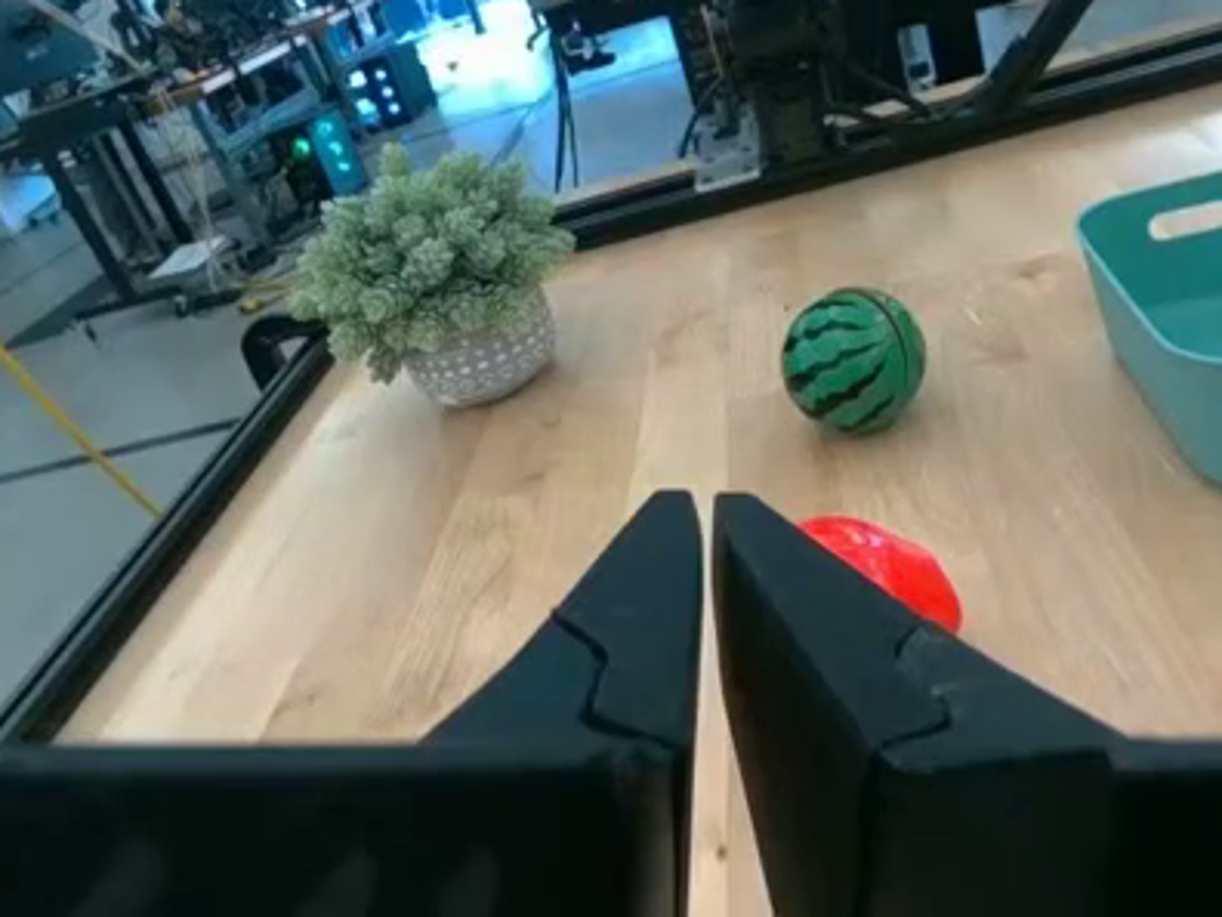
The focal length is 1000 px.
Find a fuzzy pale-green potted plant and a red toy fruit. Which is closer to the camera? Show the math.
Fuzzy pale-green potted plant: at (436, 251), depth ≈ 51.6 cm
Red toy fruit: at (862, 535), depth ≈ 31.9 cm
Comparison: 31.9 < 51.6
Closer to the camera: red toy fruit
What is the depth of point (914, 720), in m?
0.061
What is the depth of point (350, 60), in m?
4.893
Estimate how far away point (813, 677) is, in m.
0.070
